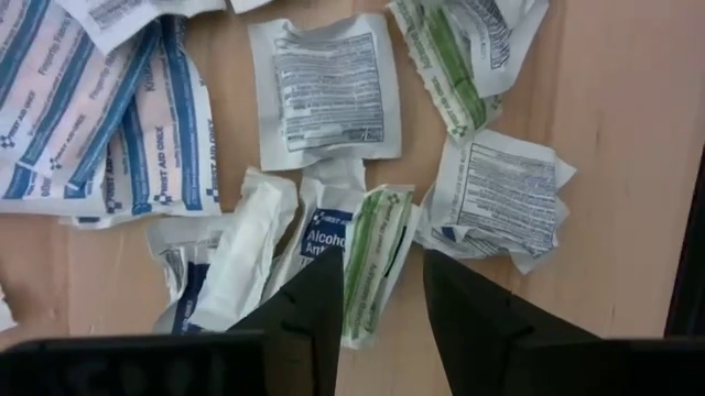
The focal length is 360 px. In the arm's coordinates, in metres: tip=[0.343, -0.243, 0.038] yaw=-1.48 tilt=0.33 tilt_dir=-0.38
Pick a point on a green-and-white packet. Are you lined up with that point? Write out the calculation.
Green-and-white packet: at (375, 259)
Spot straight below the gripper: (380, 255)
Gap right in the image ≈ -0.002 m
Gap up in the image ≈ -0.001 m
Image right, in the arm's axes = (cos(yaw), sin(yaw)) = (cos(-1.48), sin(-1.48)) = (0.091, -0.996)
Image up, in the arm's axes = (-sin(yaw), cos(yaw)) = (0.996, 0.091)
Move = gap right × image right + gap up × image up = -0.002 × (0.091, -0.996) + (-0.001) × (0.996, 0.091) = (-0.001, 0.002) m
Goal = tip + move = (0.343, -0.243) + (-0.001, 0.002) = (0.342, -0.241) m
Length of the move = √((-0.001)² + 0.002²) = 0.002 m
Lined up (within 0.02 m)? 0.002 < 0.02, so yes
